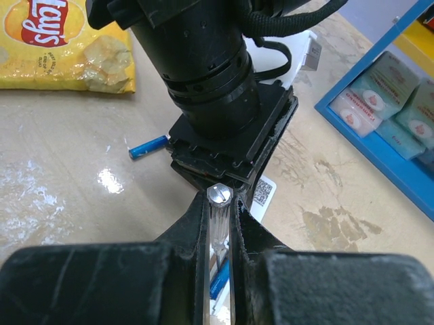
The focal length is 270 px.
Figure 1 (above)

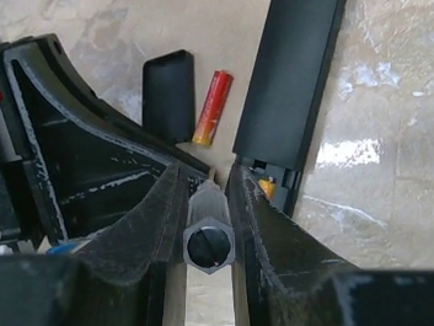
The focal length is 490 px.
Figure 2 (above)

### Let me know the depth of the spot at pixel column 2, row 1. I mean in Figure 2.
approximately 45.4 centimeters

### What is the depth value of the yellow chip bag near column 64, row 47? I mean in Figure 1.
approximately 27.8 centimeters

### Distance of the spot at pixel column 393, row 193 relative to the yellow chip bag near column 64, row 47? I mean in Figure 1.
approximately 45.1 centimeters

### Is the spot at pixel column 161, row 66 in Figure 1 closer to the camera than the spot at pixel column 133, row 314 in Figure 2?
no

